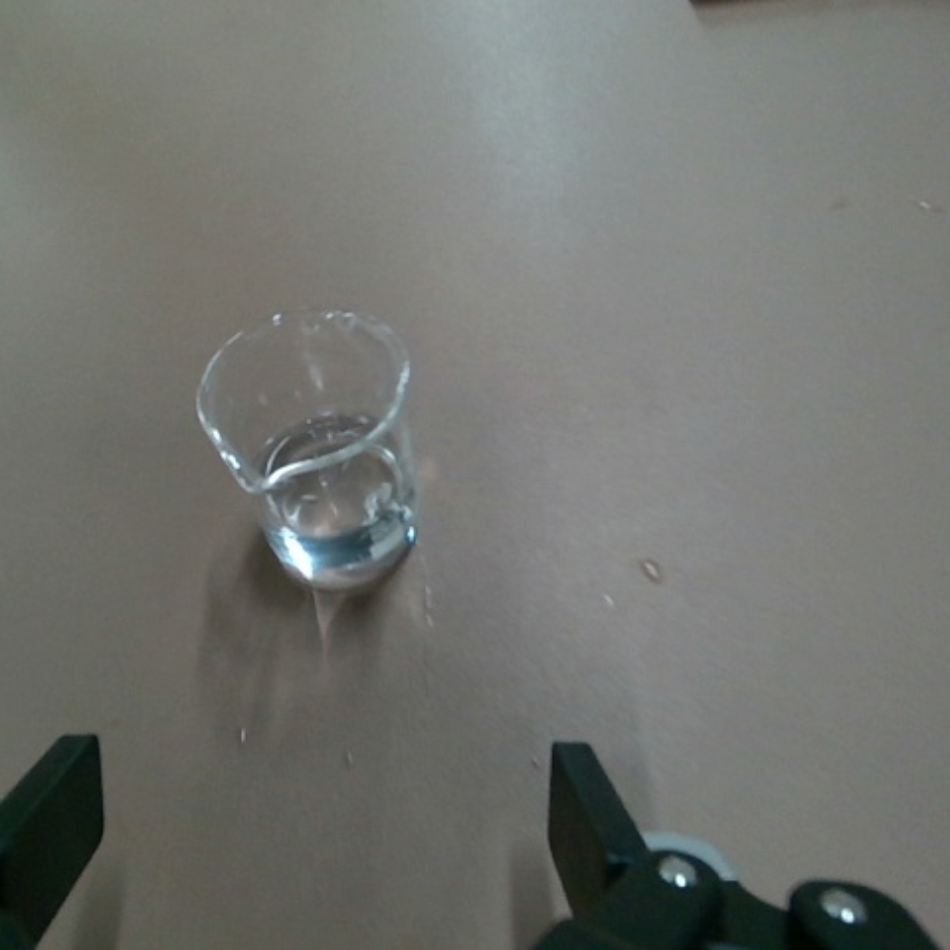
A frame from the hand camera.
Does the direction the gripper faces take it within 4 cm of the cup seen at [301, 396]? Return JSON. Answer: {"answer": false}
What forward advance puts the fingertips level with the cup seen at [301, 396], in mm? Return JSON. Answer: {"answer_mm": 90}
